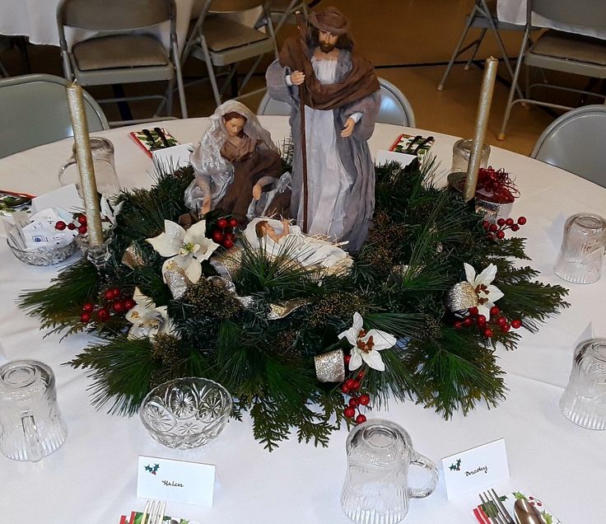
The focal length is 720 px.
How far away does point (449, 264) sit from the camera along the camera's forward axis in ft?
3.99

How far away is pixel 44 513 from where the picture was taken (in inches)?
34.6

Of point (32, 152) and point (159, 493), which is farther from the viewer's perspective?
point (32, 152)

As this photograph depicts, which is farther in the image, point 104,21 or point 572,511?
point 104,21

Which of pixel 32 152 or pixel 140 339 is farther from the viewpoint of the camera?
pixel 32 152

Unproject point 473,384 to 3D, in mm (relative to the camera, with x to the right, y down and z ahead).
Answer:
(249, 179, 1050)

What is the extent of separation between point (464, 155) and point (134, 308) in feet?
2.67

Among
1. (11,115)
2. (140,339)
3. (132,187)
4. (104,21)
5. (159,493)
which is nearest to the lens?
(159,493)

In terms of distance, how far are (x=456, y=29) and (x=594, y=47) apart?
1924 mm

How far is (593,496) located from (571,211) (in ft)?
2.60

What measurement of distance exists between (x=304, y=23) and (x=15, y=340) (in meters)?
0.68

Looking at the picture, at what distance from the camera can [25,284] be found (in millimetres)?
1273

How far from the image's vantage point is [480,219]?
51.8 inches

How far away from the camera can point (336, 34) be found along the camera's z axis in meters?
1.08

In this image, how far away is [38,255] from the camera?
1.30 metres

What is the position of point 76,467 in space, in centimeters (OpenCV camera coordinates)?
(-30, 27, 94)

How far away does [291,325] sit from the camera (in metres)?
1.10

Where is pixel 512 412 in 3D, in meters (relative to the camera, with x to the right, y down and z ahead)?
(0.31, 0.22, 1.06)

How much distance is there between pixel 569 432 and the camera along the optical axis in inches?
40.6

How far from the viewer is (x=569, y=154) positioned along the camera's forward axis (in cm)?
190

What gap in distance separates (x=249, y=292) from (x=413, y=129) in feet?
3.15

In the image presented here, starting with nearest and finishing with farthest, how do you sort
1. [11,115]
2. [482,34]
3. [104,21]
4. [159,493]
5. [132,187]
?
[159,493] < [132,187] < [11,115] < [104,21] < [482,34]

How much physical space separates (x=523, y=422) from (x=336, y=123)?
1.78 ft
